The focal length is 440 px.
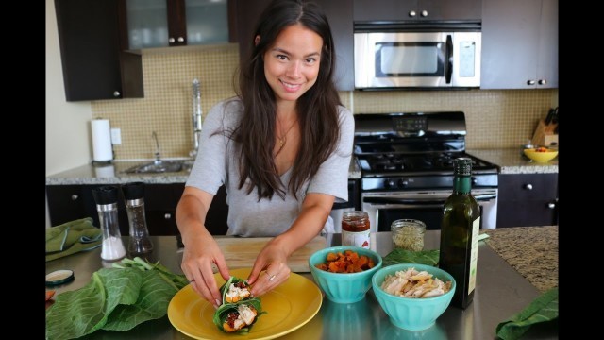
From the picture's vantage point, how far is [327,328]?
30.7 inches

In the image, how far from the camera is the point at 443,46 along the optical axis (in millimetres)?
2584

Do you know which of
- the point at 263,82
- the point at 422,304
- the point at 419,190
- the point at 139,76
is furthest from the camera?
the point at 139,76

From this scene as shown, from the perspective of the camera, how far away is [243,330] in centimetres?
74

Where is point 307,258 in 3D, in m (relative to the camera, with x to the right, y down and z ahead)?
(0.01, 0.22, 1.10)

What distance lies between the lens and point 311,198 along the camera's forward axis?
131cm

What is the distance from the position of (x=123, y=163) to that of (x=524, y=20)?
271cm

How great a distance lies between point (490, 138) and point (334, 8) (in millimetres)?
1417

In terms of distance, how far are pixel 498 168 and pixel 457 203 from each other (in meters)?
1.78

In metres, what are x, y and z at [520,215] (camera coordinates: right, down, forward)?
(1.24, 0.26, 2.46)

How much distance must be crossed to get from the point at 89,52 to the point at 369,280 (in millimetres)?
2530

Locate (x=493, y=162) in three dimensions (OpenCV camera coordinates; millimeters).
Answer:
(1098, -41, 2500)

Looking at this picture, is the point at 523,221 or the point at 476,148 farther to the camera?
the point at 476,148

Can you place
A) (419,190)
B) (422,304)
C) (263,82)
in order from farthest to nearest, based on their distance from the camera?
(419,190) → (263,82) → (422,304)

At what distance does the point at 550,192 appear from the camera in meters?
2.42

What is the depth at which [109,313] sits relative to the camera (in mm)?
771

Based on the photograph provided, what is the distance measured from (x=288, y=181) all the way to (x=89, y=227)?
63 cm

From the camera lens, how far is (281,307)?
840 millimetres

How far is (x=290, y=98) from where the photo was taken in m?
1.28

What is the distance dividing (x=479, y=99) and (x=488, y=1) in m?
0.67

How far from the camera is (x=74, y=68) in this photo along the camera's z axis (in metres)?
2.71

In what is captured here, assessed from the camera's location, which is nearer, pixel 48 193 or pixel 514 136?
pixel 48 193

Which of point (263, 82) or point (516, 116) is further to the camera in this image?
point (516, 116)
